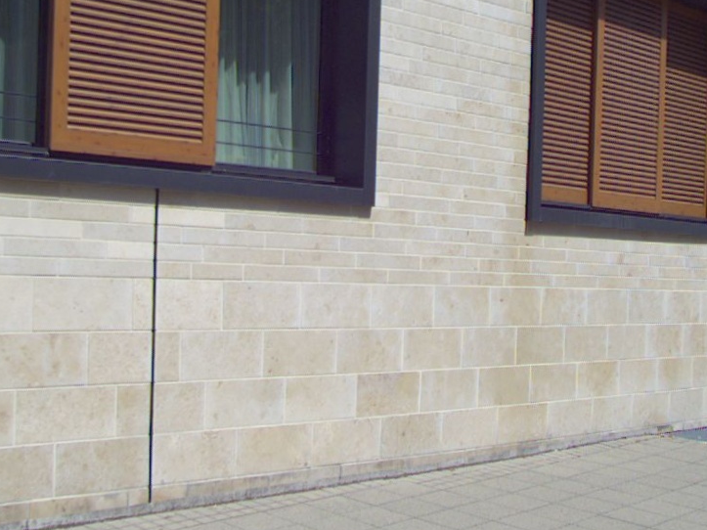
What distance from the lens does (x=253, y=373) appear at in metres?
5.55

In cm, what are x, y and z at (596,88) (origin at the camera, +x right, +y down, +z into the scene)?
(189, -133, 772)

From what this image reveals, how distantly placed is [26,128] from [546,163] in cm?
388

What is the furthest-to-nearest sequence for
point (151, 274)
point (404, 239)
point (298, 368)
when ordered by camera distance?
point (404, 239), point (298, 368), point (151, 274)

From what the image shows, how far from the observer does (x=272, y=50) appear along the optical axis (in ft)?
20.6

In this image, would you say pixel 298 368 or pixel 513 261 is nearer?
pixel 298 368

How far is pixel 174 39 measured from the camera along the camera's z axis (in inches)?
213

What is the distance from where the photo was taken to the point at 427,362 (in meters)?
6.37

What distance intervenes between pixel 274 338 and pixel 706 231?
452 cm

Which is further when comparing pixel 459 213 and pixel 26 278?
pixel 459 213

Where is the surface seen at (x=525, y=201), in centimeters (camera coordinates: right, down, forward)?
(121, -43, 691)

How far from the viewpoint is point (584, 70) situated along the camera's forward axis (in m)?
7.69

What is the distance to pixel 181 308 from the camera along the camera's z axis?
208 inches

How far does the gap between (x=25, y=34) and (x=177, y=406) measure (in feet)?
7.07

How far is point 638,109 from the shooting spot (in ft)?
26.6

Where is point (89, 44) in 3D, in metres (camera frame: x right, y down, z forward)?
(-1.40, -1.12, 5.06)

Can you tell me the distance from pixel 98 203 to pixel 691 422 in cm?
566

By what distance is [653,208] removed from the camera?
820cm

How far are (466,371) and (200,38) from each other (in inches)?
109

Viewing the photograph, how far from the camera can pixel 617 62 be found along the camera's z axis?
790 cm

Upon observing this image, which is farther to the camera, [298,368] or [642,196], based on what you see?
[642,196]

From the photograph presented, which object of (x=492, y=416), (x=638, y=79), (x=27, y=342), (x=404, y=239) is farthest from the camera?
(x=638, y=79)

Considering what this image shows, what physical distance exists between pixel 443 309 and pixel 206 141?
198 centimetres
